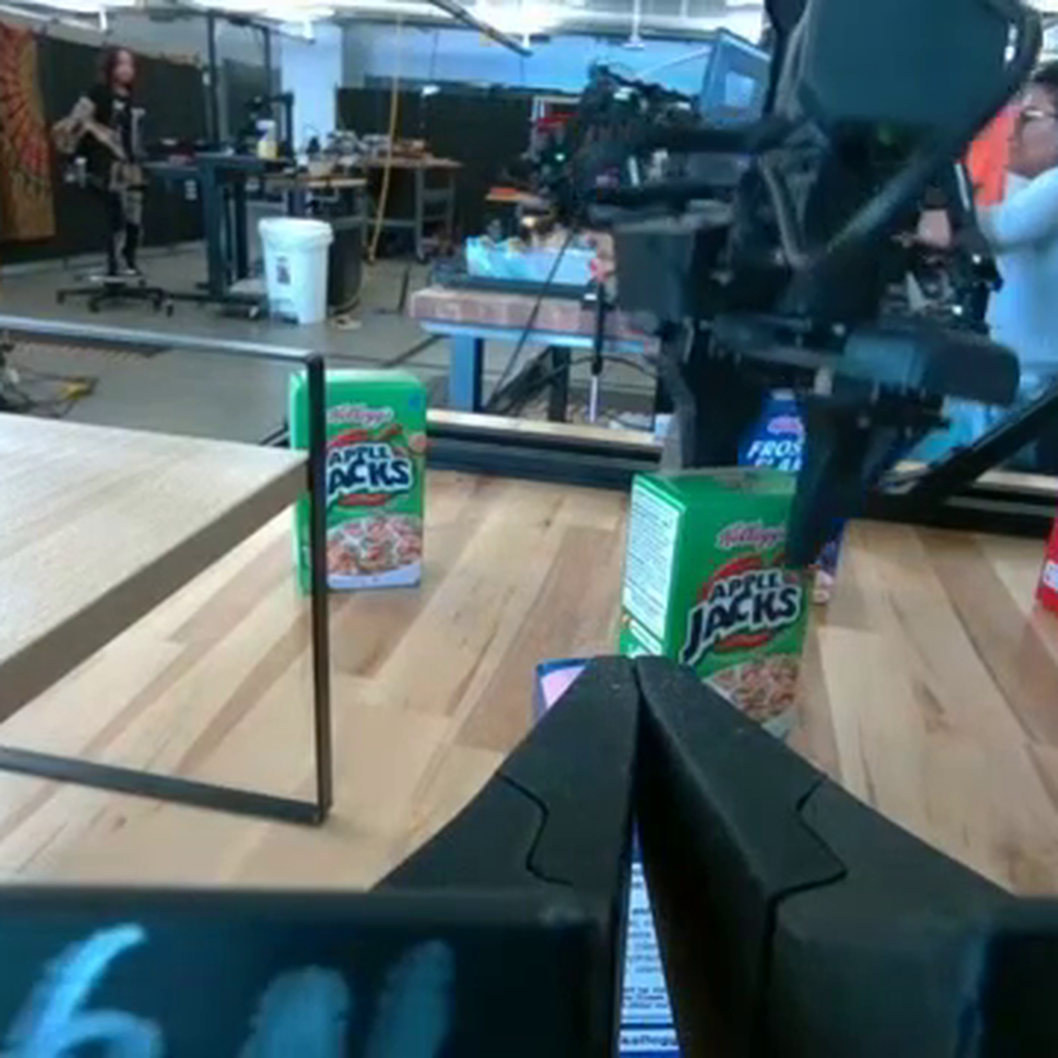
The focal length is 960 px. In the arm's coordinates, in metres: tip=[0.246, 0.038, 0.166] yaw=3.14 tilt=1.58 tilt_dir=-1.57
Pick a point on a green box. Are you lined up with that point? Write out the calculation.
Green box: at (715, 601)
Spot straight below the gripper: below the image
Gap right in the image ≈ 0.060 m
Gap up in the image ≈ 0.267 m
Image right, in the arm's axes = (cos(yaw), sin(yaw)) = (cos(3.14), sin(3.14)) = (-1.000, 0.002)
Image up, in the arm's axes = (-sin(yaw), cos(yaw)) = (-0.002, -1.000)
Move = gap right × image right + gap up × image up = 0.060 × (-1.000, 0.002) + 0.267 × (-0.002, -1.000) = (-0.061, -0.267) m
Target = tip + move = (0.246, 0.038) + (-0.061, -0.267) = (0.185, -0.229) m
Length of the move = √((-0.061)² + (-0.267)²) = 0.274 m
Lined up (within 0.02 m)? 0.274 ≥ 0.02, so no
